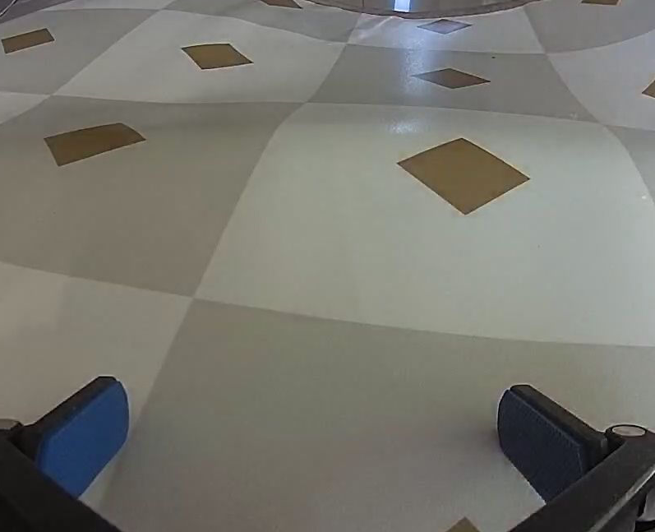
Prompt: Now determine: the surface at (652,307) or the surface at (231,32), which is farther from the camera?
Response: the surface at (231,32)

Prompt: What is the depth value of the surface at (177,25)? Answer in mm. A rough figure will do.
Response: 472 mm

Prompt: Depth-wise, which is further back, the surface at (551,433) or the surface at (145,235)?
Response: the surface at (145,235)

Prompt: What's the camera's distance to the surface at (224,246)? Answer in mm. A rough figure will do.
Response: 212 mm

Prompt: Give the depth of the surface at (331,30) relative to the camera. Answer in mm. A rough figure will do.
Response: 528 mm

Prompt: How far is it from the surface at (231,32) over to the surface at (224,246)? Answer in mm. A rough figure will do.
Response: 326 mm

